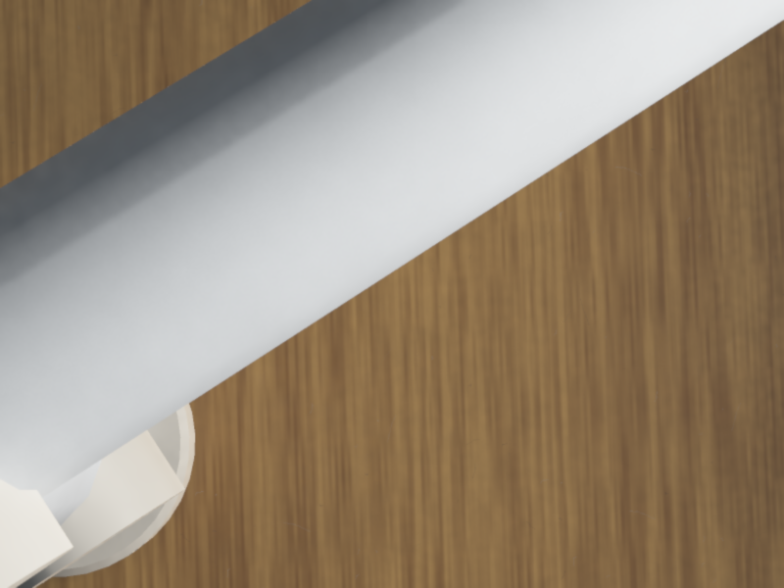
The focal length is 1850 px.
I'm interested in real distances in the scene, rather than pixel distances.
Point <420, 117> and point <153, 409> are 10.6 cm apart.
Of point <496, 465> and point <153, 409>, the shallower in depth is point <153, 409>.
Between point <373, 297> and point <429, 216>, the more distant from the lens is point <373, 297>.
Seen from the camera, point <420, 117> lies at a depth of 49.4 cm.
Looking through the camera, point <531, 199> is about 97.0 cm away.
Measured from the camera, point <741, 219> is 97.0 cm away.
